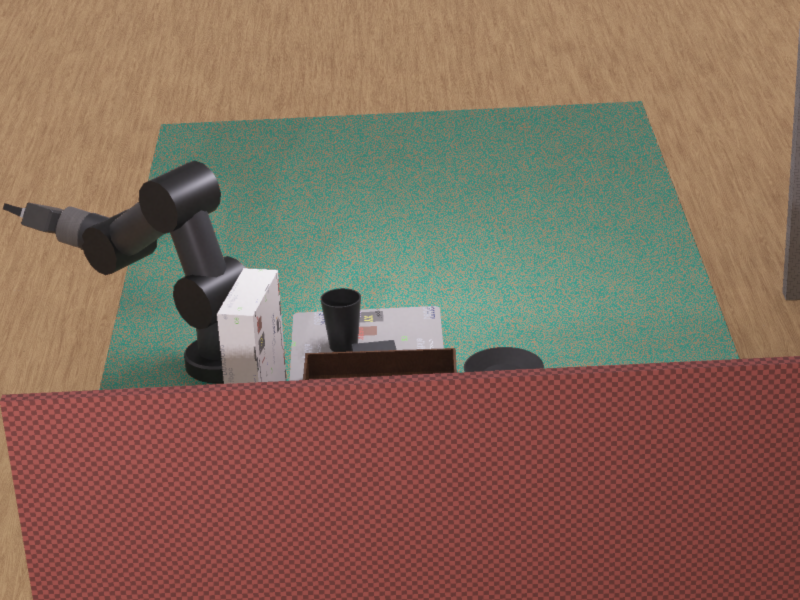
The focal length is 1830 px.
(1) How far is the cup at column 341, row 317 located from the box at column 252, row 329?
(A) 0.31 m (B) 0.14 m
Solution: A
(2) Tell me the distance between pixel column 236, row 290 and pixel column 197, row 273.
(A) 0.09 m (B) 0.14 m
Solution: B
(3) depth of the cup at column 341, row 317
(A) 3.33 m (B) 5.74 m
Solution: A
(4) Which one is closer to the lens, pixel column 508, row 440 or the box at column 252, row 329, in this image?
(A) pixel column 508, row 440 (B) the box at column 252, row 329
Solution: A
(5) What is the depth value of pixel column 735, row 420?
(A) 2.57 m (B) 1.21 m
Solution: A
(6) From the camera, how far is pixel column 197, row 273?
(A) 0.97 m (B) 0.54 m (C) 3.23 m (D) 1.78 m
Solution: C
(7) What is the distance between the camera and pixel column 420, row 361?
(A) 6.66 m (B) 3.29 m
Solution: B
